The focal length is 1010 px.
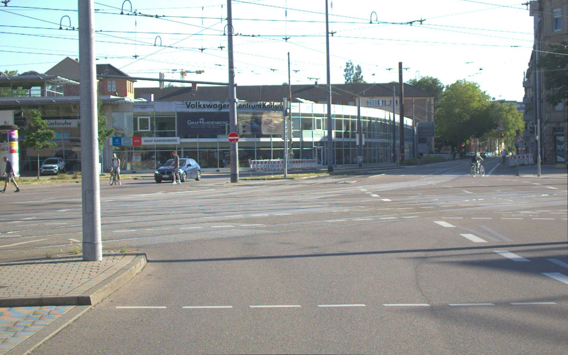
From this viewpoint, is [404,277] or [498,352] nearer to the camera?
[498,352]

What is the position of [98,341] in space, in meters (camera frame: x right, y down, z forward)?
(-1.54, 1.41, 8.54)

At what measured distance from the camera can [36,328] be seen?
29.5 feet

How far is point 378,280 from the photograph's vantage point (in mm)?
13011

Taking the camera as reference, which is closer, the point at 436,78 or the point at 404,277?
the point at 404,277

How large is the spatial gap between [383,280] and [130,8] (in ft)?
51.5

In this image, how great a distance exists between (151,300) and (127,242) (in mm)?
7086

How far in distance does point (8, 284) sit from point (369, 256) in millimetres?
6335

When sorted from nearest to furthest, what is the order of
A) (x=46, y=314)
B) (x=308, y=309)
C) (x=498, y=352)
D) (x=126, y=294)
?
(x=498, y=352) → (x=46, y=314) → (x=308, y=309) → (x=126, y=294)

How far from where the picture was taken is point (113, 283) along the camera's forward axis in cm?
1138

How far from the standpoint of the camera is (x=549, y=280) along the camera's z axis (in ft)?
43.5

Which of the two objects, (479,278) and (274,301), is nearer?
(274,301)

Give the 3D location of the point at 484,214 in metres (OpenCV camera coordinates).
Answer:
(4.94, 0.98, 24.70)

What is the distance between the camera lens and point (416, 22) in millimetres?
31330

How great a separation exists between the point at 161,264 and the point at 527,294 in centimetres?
529

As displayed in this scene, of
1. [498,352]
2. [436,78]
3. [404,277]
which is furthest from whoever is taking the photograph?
[436,78]

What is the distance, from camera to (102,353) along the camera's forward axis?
7948 millimetres

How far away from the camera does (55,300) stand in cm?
1015

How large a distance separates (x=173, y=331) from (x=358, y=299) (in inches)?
114

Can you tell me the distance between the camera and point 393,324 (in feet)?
31.3

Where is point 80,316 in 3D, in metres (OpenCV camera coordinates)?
(-1.92, 1.35, 9.65)

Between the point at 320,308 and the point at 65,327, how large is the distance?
271 cm

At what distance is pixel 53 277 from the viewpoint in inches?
470
